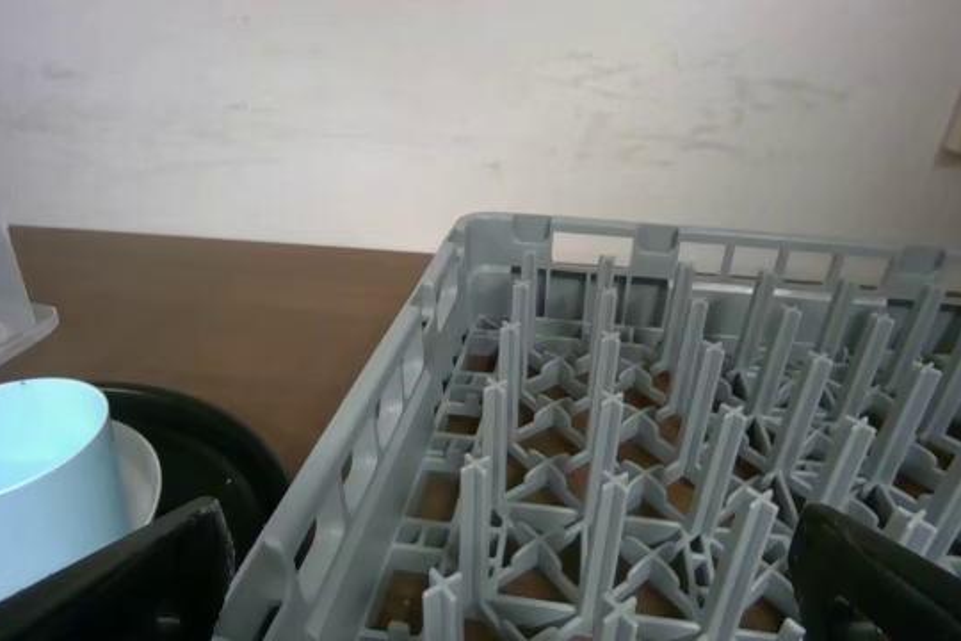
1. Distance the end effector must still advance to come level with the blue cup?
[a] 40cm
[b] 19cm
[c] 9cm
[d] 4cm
[c] 9cm
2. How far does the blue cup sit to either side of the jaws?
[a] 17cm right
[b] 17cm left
[b] 17cm left
